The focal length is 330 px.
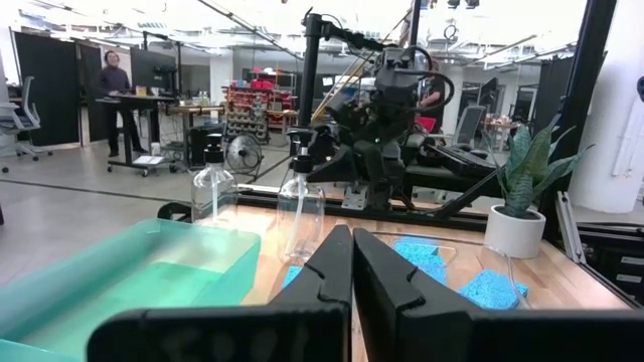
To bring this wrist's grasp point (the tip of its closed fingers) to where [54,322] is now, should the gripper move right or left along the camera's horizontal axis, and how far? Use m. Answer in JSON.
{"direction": "left", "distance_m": 0.302}

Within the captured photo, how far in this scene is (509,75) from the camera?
392.1 cm

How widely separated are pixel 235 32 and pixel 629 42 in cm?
404.5

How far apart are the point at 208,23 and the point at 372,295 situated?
4.84 metres

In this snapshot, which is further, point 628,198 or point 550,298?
point 628,198

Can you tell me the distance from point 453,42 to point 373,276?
4.42 m

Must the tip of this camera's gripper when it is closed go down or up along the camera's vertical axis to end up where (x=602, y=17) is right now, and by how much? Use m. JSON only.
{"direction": "up", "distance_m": 0.308}

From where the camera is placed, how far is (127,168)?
3.30 meters

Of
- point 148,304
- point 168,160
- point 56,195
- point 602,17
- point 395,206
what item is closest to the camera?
point 148,304

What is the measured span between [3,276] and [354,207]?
185.1 centimetres

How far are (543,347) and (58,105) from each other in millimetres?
4495

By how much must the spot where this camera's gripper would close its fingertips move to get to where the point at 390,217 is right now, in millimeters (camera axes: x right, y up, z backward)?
(139, -59, -625)

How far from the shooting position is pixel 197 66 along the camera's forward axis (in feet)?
14.35

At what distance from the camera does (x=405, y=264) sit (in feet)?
0.25

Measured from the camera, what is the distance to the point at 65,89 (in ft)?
11.33

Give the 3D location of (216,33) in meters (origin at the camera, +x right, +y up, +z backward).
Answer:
(-1.412, 1.955, -4.232)

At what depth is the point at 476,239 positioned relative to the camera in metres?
0.67

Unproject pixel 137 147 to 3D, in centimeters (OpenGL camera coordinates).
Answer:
(-211.0, 40.3, -364.1)

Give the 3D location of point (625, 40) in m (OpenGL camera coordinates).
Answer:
(2.456, 1.163, -2.638)

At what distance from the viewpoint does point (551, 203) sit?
67.3 cm

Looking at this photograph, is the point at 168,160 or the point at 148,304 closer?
the point at 148,304

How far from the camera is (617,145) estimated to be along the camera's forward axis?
109.79 inches

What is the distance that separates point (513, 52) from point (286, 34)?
110.36 inches

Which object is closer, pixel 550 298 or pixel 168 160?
pixel 550 298

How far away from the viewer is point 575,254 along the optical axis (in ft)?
2.00

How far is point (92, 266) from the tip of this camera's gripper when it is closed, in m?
0.42

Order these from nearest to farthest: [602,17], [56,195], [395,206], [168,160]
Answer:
[602,17]
[395,206]
[56,195]
[168,160]
